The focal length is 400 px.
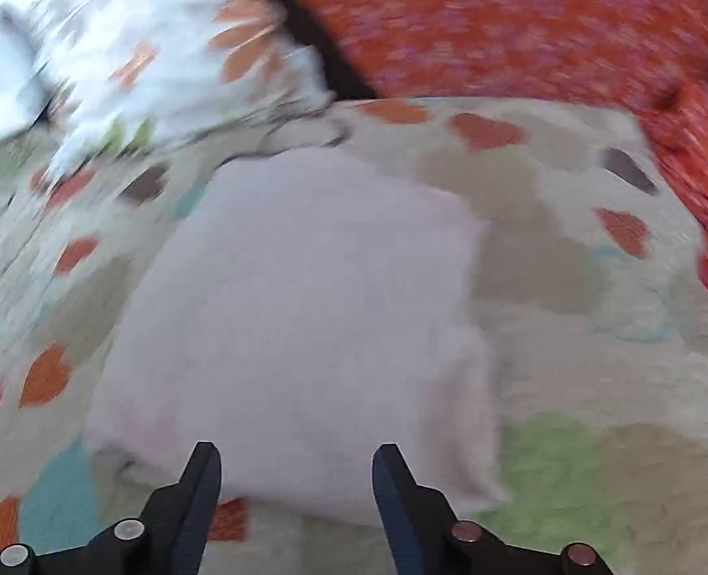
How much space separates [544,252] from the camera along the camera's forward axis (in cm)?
29.9

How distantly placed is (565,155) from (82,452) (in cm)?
51.5

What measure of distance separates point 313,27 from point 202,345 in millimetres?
491

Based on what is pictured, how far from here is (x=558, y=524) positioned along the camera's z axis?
16.2 centimetres

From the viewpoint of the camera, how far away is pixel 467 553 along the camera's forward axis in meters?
0.065

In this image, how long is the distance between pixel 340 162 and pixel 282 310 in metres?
0.176

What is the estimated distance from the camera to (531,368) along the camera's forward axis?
0.231 meters

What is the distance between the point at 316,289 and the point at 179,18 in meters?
0.446

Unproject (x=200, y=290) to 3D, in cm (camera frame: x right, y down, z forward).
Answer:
(-8.9, 0.1, 22.3)

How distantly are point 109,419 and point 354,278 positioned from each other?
0.153 metres

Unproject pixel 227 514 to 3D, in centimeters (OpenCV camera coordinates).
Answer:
(-6.3, 11.6, 17.5)

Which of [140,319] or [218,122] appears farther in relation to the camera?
[218,122]

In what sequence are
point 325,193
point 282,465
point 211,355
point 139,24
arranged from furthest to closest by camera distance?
point 139,24, point 325,193, point 211,355, point 282,465

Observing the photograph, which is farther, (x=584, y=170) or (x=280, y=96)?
(x=280, y=96)

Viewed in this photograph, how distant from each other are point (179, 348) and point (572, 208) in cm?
34.1

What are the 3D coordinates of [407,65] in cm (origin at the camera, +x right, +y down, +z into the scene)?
(8.6, -32.1, 51.5)

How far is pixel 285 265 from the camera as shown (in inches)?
9.24

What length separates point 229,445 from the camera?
167 millimetres

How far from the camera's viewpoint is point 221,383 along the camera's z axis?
0.186 m

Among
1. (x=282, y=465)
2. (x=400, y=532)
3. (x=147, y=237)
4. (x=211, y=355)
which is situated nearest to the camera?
(x=400, y=532)

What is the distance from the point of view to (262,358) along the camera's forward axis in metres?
0.193

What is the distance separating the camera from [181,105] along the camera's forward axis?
0.461 metres

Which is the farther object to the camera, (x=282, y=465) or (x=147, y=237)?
(x=147, y=237)
